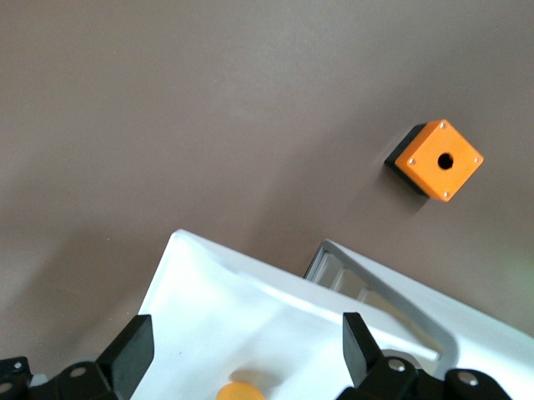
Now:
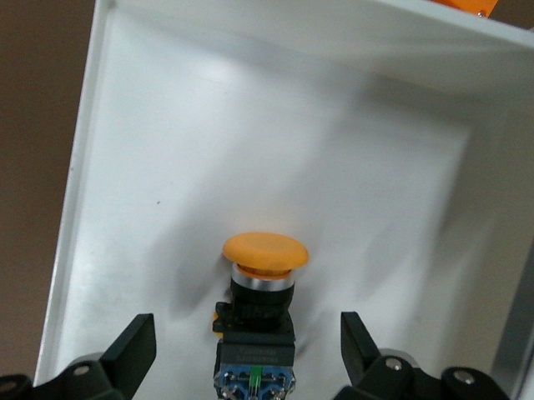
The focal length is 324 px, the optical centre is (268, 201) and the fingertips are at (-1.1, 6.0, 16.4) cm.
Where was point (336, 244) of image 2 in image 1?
[292, 393]
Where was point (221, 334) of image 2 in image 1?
out of view
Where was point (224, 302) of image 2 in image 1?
out of view
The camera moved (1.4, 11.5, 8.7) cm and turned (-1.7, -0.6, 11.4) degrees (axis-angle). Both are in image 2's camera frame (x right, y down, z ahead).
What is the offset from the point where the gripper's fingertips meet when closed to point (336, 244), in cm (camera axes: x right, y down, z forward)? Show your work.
Match in image 1: (292, 393)
Lens distortion: small
Corrected for the turn = (292, 393) rotated by (1.7, 0.6, -11.4) degrees = (331, 372)
Disparity in y = 372 − 244 = 128 px
Pixels from centre = 372 − 201 = 171 px
Depth = (focal length × move down − pixels from centre × move ahead) / disparity = (324 × 11.5 − 171 × 8.7) / 128 = (3726 − 1487.7) / 128 = 2238.3 / 128 = 17.5 cm
Right of the camera = (x − centre x) × depth / focal length = (336 − 268) × 17.5 / 324 = 3.7 cm
Down from the camera = (y − centre y) × depth / focal length = (244 − 201) × 17.5 / 324 = 2.3 cm
From the fingertips = (right, down, depth) − fingertips = (3.7, 2.3, 17.5) − (-1.1, 6.0, 16.4) = (4.8, -3.7, 1.1) cm
Would the fingertips close on that exact spot? no
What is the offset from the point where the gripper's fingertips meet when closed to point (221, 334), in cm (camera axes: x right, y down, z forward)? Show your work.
Match in image 1: out of view, so can't triangulate
Depth by eye ≈ 14.7 cm
Right of the camera = (x − centre x) × depth / focal length = (221 − 268) × 14.7 / 324 = -2.1 cm
Down from the camera = (y − centre y) × depth / focal length = (334 − 201) × 14.7 / 324 = 6.0 cm
From the fingertips = (right, down, depth) − fingertips = (-2.1, 6.0, 14.7) − (-1.1, 6.0, 16.4) = (-1.0, 0.0, -1.7) cm
Would the fingertips close on that exact spot? yes
